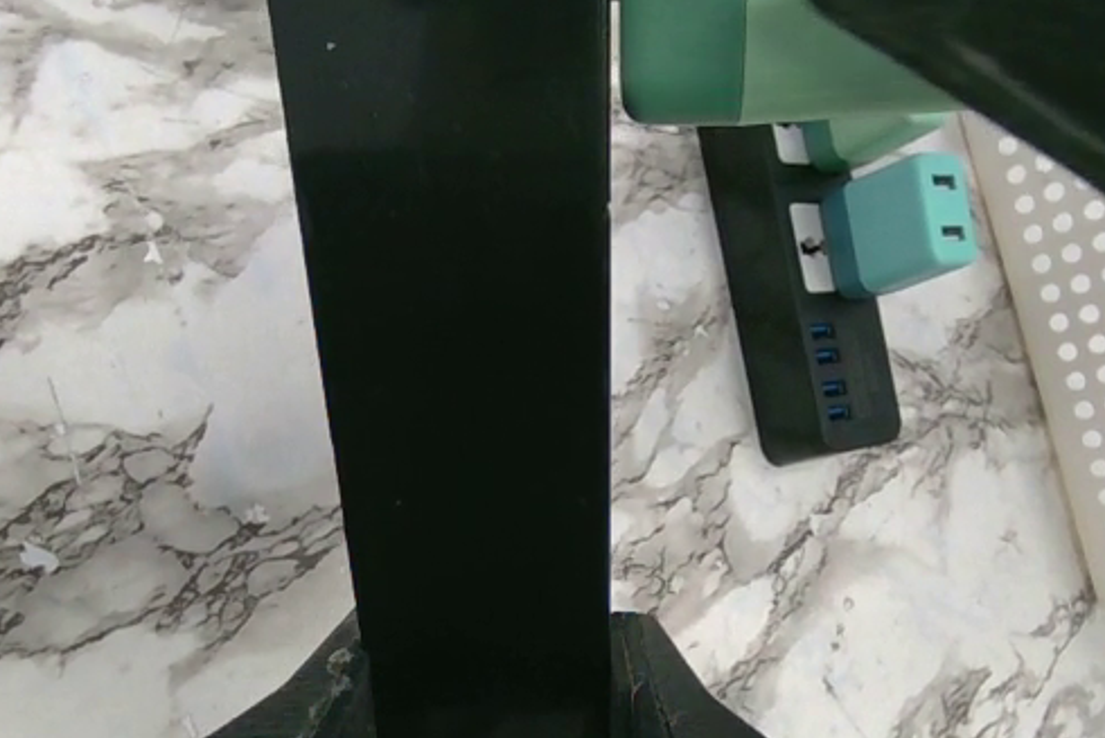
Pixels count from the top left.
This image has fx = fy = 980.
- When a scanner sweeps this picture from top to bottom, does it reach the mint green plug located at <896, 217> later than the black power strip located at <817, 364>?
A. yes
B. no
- B.
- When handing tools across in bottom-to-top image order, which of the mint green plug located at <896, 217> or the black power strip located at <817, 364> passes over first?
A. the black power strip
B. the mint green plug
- A.
